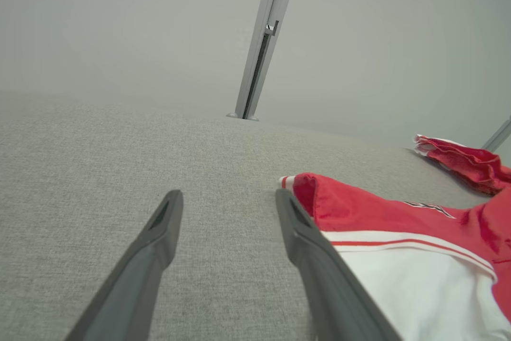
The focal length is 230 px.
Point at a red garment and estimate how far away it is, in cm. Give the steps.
Pixel: (475, 165)
Opposite edges: (456, 175), (474, 148)
Apparent size = √((474 − 456)² + (175 − 148)²) = 32 px
Real size ≈ 4.9 cm
Depth = focal length × real size ÷ apparent size = 230 × 4.9 ÷ 32 = 35.2 cm
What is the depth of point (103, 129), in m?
0.275
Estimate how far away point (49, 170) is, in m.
0.203
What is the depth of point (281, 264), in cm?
17.8
